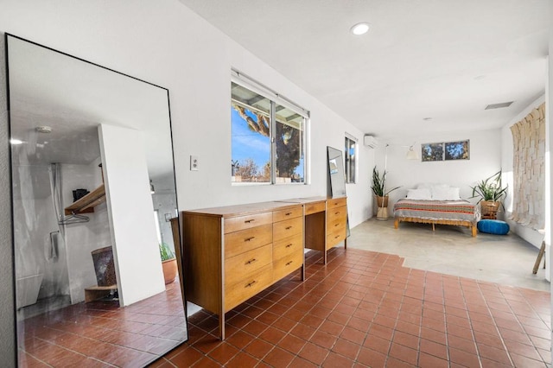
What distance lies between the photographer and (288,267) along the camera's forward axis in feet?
7.85

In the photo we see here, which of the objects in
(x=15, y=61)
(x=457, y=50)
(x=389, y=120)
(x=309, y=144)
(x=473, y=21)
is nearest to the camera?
(x=15, y=61)

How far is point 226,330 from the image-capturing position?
71.0 inches

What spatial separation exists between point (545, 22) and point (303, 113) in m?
2.58

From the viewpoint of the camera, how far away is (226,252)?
1.69 m

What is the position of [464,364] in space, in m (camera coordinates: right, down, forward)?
(1.15, 1.10, 1.43)

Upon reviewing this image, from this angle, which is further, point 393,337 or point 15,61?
point 393,337

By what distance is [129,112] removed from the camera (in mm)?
1542

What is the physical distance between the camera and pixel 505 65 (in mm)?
2859

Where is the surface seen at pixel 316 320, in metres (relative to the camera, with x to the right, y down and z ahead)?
(0.33, 1.11, 1.91)

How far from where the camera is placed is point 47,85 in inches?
47.8

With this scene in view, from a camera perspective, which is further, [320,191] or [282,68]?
[320,191]

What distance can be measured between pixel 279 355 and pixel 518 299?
2405mm

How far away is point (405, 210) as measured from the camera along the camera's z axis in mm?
5551

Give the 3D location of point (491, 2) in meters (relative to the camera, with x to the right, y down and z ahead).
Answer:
(1.69, -1.44, 1.86)

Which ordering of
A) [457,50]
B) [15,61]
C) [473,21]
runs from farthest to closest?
[457,50]
[473,21]
[15,61]

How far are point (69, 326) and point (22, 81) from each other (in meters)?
1.24

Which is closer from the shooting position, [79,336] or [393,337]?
[79,336]

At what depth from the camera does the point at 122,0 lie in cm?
153

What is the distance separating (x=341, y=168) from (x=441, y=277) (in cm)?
267

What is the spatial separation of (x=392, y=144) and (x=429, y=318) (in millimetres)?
6637

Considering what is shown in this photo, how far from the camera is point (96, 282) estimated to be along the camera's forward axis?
132cm

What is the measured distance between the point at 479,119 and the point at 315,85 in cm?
447
